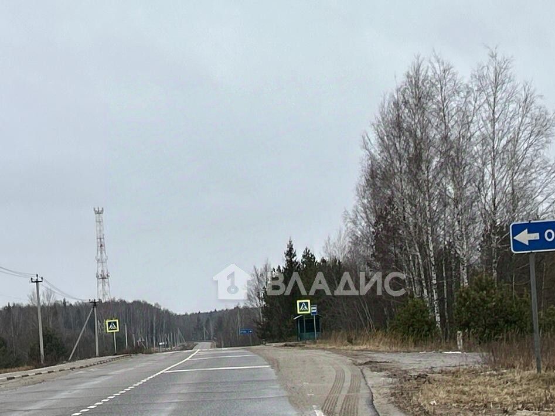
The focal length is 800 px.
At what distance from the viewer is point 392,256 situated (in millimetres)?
37312

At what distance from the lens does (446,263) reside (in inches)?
1427

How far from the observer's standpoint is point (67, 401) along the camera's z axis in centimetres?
1632

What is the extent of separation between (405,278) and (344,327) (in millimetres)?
27884

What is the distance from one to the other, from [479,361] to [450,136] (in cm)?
1752

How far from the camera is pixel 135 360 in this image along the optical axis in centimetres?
4769

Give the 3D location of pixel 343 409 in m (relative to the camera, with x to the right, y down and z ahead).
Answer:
(0.99, 3.04, 12.00)

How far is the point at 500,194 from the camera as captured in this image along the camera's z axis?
3507 cm

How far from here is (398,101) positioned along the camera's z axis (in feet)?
118

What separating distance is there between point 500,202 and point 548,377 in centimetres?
2271

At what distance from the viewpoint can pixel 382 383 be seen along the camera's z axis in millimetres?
16255

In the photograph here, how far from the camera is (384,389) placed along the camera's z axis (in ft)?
48.9

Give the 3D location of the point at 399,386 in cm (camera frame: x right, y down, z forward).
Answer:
(230, 338, 1500)

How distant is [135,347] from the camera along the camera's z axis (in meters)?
80.3

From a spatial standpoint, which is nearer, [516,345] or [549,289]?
[516,345]

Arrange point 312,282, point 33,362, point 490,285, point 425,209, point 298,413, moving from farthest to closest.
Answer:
point 312,282, point 33,362, point 425,209, point 490,285, point 298,413

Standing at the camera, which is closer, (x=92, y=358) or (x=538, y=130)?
(x=538, y=130)

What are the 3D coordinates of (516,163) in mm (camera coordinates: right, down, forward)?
(10520, -1978, 34793)

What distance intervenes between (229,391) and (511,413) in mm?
7502

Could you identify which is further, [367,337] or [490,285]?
[367,337]

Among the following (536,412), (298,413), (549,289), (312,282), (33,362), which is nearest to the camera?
(536,412)

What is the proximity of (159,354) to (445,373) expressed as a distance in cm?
5093

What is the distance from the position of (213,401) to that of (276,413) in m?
2.82
